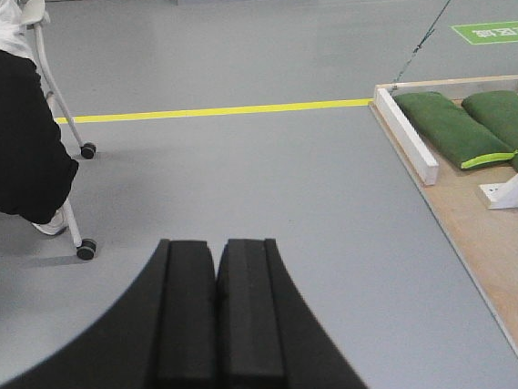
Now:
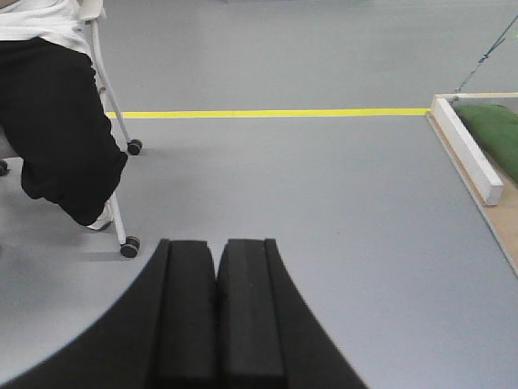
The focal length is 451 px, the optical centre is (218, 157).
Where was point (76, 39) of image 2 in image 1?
[17, 44]
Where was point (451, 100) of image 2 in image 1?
[390, 90]
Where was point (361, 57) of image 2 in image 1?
[308, 53]
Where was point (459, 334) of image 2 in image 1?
[403, 306]
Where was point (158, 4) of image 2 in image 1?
[108, 8]
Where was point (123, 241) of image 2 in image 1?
[79, 244]
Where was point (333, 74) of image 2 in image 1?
[282, 70]
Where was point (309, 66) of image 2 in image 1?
[258, 64]
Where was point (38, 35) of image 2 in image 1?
out of view
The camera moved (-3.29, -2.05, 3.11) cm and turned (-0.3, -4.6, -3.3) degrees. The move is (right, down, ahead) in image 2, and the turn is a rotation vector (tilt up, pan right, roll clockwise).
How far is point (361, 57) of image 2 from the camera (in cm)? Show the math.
Match in image 1: (308, 53)
Lens distortion: small
Corrected for the turn = (308, 53) rotated by (0.3, 4.6, 3.3) degrees = (353, 55)
Parallax in x = 353 - 361 = -8 px, too small to triangulate
Estimated depth: about 228.9 cm
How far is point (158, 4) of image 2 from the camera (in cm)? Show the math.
Match in image 1: (108, 8)
Lens distortion: small
Corrected for the turn = (108, 8) rotated by (0.3, 4.6, 3.3) degrees = (154, 3)
Parallax in x = 154 - 158 = -4 px, too small to triangulate
Estimated depth: about 321.9 cm
